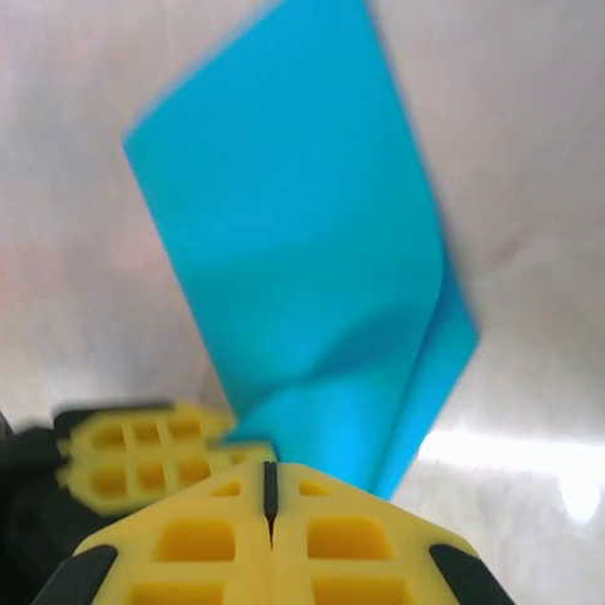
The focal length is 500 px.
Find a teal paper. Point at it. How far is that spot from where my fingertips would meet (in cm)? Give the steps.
Where the fingertips would meet: pixel (271, 491), depth ~ 9.3 cm
Teal paper: pixel (279, 170), depth ~ 14.0 cm
Ahead = object depth - fingertip depth = 14.0 - 9.3 = 4.7 cm
Right of the fingertips ~ 0.3 cm
Down from the fingertips ~ -7.3 cm
Total distance = sqrt(ahead**2 + right**2 + down**2) = sqrt(4.7**2 + 0.3**2 + (-7.3)**2) = 8.7 cm
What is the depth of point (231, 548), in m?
0.07
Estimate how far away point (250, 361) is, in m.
0.17
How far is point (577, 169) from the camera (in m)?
0.09
